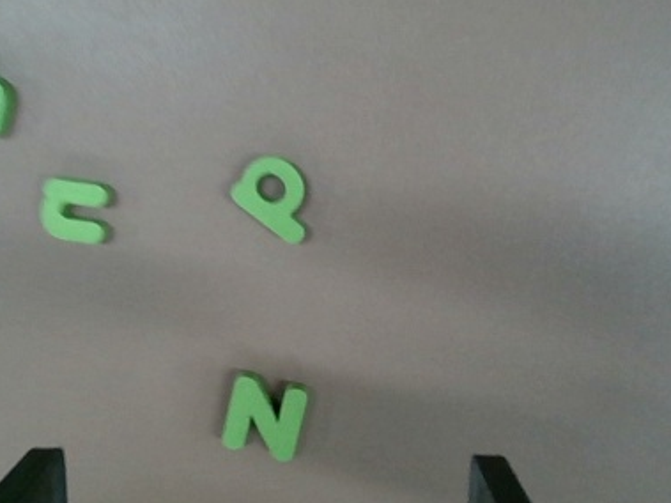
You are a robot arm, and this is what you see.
Question: What is the distance between the camera and the green letters at column 266, row 201?
Answer: 26.1 centimetres

Question: How far does point column 252, row 232 lie from the point of view of this shot?
Answer: 27.0 centimetres

Question: Along the viewing direction, how far away is point column 324, row 379?
Answer: 28.3 centimetres

